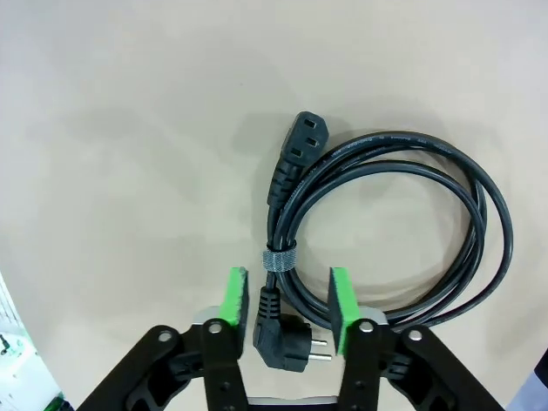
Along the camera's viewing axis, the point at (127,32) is 152 mm out.
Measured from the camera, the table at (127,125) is 172 mm away.
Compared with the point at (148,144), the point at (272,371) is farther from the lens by 60 mm.
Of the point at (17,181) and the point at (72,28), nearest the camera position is the point at (72,28).
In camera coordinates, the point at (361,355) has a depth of 87 mm.
